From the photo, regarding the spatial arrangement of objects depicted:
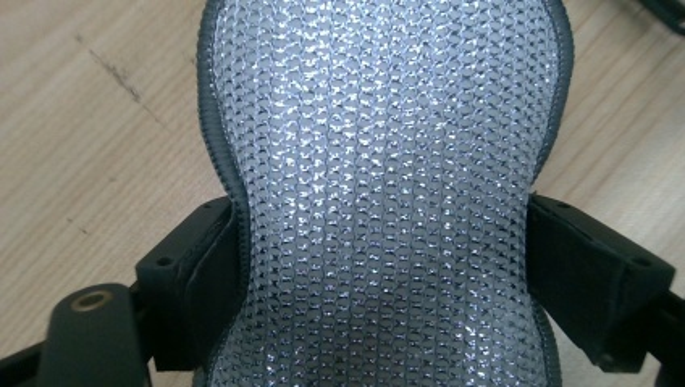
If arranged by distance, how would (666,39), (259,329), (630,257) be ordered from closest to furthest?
(630,257)
(259,329)
(666,39)

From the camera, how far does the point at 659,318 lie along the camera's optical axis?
0.061m

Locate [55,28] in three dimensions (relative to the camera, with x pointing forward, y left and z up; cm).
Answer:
(11.3, 9.3, 5.4)

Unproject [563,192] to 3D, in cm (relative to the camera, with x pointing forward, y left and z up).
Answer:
(10.7, -6.8, 0.0)

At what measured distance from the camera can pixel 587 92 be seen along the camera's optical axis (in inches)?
4.21

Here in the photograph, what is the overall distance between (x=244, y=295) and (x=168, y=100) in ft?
0.228

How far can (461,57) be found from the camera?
0.078m

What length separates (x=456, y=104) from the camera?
7.8cm

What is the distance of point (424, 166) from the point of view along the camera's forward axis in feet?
0.258

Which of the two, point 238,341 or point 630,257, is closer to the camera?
point 630,257

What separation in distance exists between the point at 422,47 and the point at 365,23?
0.014m

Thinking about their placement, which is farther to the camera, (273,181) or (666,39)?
(666,39)

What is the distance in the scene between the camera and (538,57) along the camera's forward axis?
0.080m

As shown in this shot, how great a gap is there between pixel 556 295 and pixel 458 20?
64mm

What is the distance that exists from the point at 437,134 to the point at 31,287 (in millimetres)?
135

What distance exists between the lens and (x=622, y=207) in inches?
4.20

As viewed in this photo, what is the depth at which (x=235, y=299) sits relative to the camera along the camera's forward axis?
0.263ft

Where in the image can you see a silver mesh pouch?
(388, 194)
